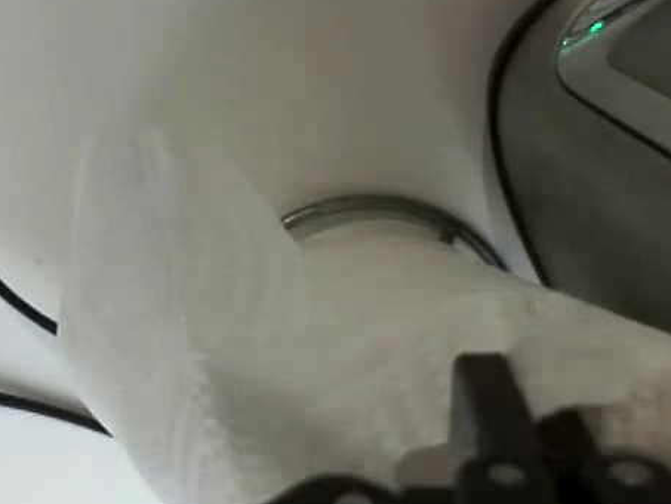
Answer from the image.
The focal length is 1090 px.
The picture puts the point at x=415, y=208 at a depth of 370 millimetres.
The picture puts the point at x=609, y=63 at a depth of 292 millimetres.
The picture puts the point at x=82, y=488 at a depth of 404 millimetres.
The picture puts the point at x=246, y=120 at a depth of 350 millimetres.
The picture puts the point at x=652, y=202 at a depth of 258 millimetres.
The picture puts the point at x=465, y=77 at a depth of 353 millimetres.
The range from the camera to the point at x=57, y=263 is 362 millimetres.
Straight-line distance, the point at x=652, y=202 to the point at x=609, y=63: 51 millimetres.
